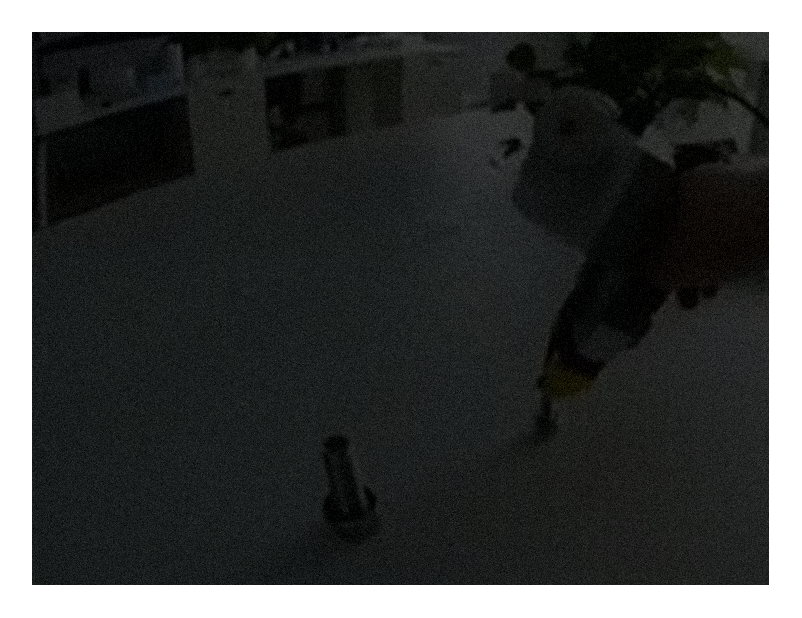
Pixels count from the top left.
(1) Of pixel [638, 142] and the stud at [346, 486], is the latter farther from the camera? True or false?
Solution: True.
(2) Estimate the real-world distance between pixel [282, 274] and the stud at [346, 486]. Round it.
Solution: 39 cm.
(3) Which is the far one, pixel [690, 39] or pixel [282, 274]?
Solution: Pixel [690, 39].
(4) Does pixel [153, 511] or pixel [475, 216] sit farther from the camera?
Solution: Pixel [475, 216].
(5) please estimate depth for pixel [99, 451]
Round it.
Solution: 45 cm.
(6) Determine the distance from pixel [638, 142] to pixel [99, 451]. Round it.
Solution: 45 cm.
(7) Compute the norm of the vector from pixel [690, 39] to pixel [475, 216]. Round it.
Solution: 52 cm.
